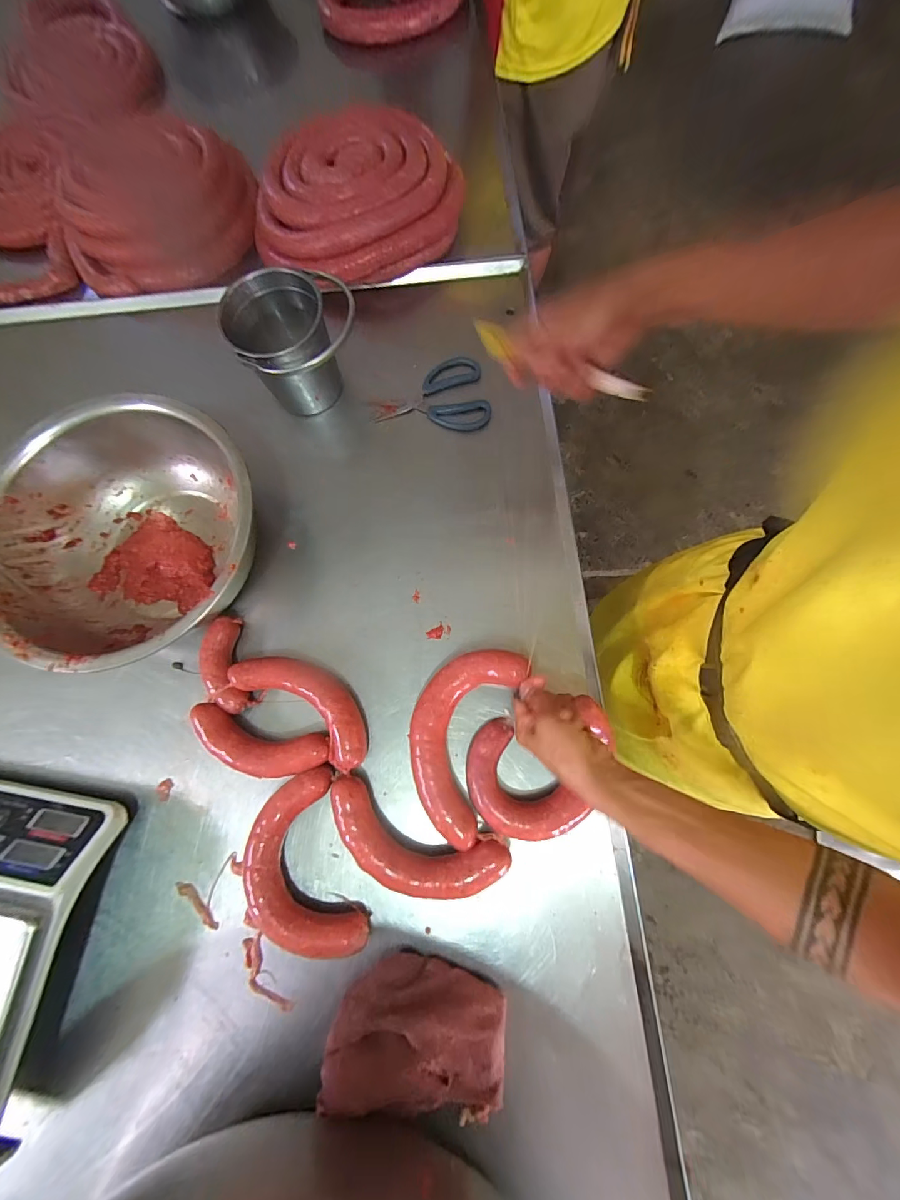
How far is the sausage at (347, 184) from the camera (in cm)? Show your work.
Edge pixels: (257, 198), (464, 198)
Physical size ≈ 33.7 cm
Apparent size = 464 - 257 = 207 px
Focal length ≈ 410 px
Distance = focal length · physical size / apparent size = 410 · 33.7 / 207 = 66.7 cm
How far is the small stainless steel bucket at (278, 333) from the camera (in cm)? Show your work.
Edge pixels: (293, 269), (293, 415)
Physical size ≈ 20.6 cm
Apparent size = 415 - 269 = 146 px
Distance = focal length · physical size / apparent size = 410 · 20.6 / 146 = 57.8 cm
